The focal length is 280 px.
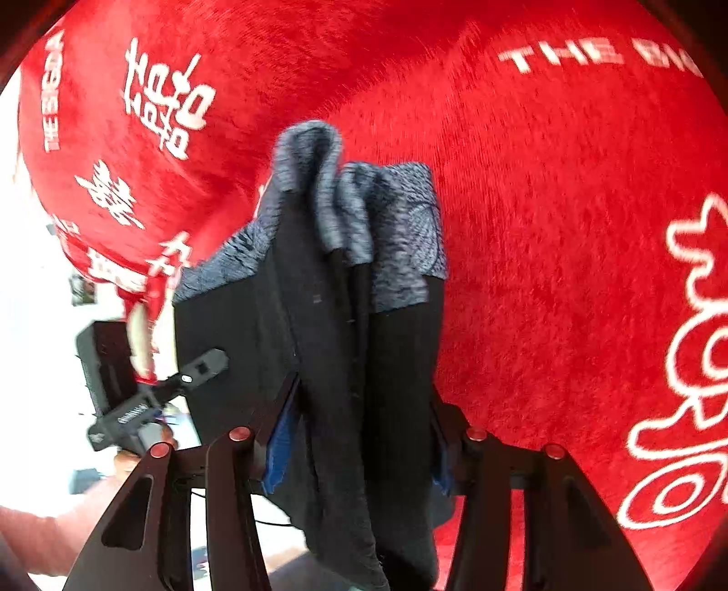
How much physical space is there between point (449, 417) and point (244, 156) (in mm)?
380

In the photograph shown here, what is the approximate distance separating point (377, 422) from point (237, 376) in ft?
0.47

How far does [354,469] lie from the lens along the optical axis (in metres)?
0.10

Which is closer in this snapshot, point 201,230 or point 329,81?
point 329,81

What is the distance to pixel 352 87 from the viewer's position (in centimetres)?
20.8

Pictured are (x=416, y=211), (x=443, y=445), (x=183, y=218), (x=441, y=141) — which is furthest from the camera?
(x=183, y=218)

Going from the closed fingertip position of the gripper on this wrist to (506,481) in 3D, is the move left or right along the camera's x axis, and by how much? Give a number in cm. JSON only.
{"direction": "right", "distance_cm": 3.7}

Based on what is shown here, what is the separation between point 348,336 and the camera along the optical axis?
0.10 meters

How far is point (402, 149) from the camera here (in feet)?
0.58

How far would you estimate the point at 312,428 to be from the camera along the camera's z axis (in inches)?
4.36

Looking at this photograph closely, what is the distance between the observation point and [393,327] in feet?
0.32

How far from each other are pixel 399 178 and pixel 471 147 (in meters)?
0.08

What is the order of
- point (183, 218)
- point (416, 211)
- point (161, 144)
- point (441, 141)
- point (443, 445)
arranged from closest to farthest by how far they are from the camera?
1. point (443, 445)
2. point (416, 211)
3. point (441, 141)
4. point (161, 144)
5. point (183, 218)

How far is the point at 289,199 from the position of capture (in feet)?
0.31

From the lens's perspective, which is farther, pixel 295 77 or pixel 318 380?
pixel 295 77

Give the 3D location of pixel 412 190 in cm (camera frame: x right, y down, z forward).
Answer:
(2.4, -5.1, 11.0)

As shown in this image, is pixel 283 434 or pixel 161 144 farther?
pixel 161 144

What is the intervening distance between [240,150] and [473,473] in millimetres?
389

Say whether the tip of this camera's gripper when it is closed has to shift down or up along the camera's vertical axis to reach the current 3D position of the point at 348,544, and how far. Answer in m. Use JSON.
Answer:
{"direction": "down", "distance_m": 0.070}

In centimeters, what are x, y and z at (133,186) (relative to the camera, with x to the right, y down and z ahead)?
(-40.6, -22.2, 34.4)

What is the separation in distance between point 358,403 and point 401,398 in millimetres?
15

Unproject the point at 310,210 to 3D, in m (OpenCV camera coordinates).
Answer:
(-0.017, -0.036, 0.097)

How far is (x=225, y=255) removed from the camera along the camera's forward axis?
191 millimetres

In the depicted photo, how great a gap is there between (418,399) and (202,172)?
1.348ft

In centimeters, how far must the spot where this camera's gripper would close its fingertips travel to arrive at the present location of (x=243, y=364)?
10.5

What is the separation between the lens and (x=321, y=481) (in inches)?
4.31

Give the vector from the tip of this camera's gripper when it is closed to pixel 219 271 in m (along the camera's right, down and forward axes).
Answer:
(-0.110, -0.067, 0.071)
